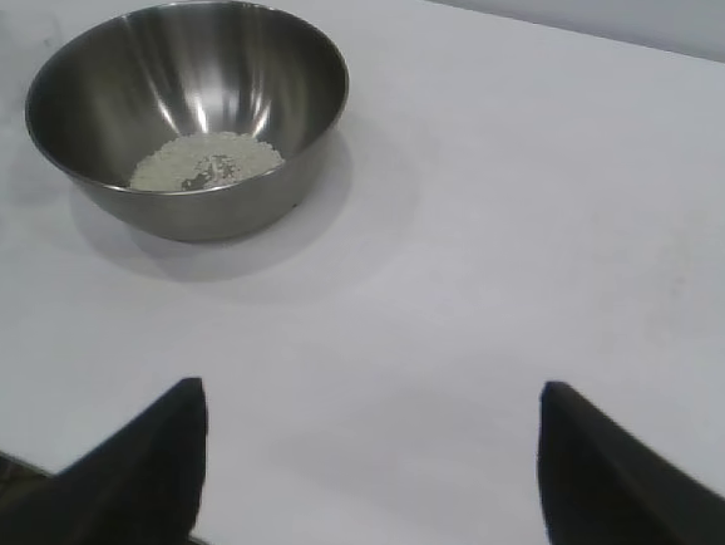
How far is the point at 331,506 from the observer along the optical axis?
0.818 feet

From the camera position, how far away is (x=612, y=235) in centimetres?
34.1

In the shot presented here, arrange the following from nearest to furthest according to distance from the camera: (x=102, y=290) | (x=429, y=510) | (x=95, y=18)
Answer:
(x=429, y=510) → (x=102, y=290) → (x=95, y=18)

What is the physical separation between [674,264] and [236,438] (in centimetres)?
23.2

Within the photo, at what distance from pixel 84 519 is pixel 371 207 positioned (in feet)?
0.918

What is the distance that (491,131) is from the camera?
39.0cm

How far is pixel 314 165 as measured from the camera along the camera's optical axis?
0.992 ft

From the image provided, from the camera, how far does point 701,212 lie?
13.90 inches

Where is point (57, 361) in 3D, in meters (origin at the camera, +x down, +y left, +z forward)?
(0.038, 0.132, 0.285)

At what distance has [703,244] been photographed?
33.9cm

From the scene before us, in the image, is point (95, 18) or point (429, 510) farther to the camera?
point (95, 18)

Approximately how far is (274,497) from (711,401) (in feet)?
0.628

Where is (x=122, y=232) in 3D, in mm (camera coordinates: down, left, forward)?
(-20, 121, 330)

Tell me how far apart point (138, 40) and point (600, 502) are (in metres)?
0.339

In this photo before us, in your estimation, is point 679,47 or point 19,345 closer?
point 19,345

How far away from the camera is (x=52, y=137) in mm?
302

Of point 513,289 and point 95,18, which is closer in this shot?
point 513,289

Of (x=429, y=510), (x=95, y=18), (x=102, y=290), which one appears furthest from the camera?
(x=95, y=18)

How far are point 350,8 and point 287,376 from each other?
1.003 ft

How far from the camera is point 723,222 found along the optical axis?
34.9 cm

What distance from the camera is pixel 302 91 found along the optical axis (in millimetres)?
354

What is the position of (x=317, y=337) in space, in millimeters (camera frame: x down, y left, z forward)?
(30, 20, 296)

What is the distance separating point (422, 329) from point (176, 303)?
0.116 meters
